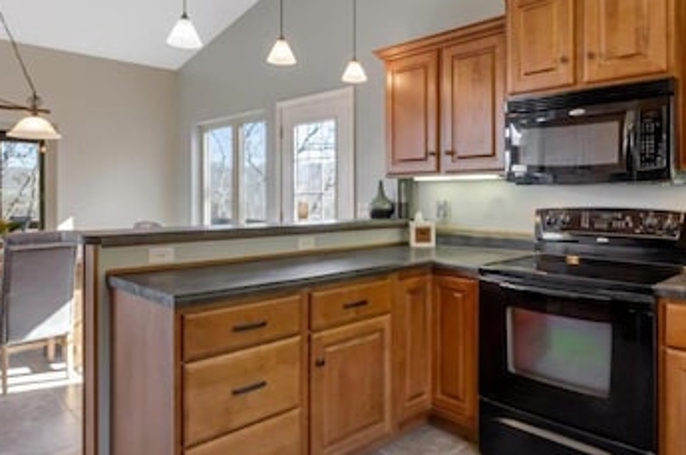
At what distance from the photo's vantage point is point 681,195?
2.39 m

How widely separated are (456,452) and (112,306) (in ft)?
5.88

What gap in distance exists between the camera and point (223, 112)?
5710 millimetres

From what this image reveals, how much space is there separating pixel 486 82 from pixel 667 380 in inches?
68.5

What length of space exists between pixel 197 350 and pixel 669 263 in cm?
219

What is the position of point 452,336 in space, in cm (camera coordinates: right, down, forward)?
(59, 57, 264)

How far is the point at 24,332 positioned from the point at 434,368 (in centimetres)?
271

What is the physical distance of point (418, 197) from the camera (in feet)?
11.9

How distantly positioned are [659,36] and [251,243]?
2.15m

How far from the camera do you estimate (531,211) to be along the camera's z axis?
2.98 meters

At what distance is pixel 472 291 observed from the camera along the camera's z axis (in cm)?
255

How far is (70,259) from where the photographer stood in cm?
349

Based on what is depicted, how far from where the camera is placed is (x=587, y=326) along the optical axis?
6.81ft

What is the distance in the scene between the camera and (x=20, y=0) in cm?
470

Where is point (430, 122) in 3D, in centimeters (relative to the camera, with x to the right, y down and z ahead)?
(57, -68, 307)

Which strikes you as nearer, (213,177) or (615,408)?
(615,408)

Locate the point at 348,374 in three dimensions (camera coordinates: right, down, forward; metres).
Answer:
(0.04, 0.67, 2.34)

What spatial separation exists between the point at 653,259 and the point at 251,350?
1.98 meters

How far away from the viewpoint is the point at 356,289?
7.68ft

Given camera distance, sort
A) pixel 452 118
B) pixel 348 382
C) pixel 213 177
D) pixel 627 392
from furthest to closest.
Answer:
pixel 213 177
pixel 452 118
pixel 348 382
pixel 627 392

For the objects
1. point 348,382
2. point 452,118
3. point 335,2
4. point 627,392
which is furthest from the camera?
point 335,2

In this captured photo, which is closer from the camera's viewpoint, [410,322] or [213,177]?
[410,322]

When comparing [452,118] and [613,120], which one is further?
[452,118]
